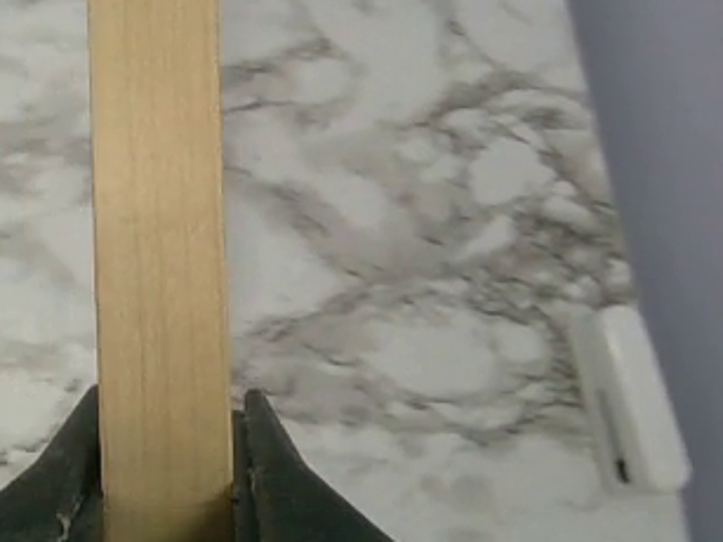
### Report the depth value at the spot at pixel (166, 408). Roughly is fine.
The spot at pixel (166, 408) sits about 4 inches away.

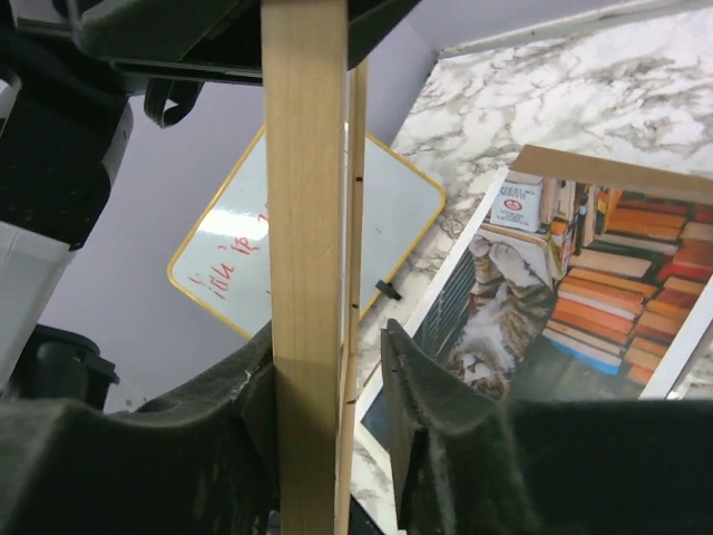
### Report the depth value at the spot at pixel (408, 281). Roughly is fine.
The spot at pixel (408, 281) sits about 25 inches away.

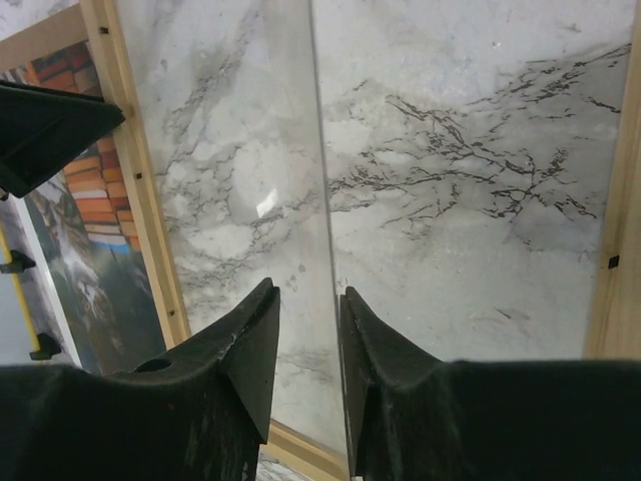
### Report the depth value at the spot at pixel (441, 296). Roughly is fine.
The spot at pixel (441, 296) sits about 8 inches away.

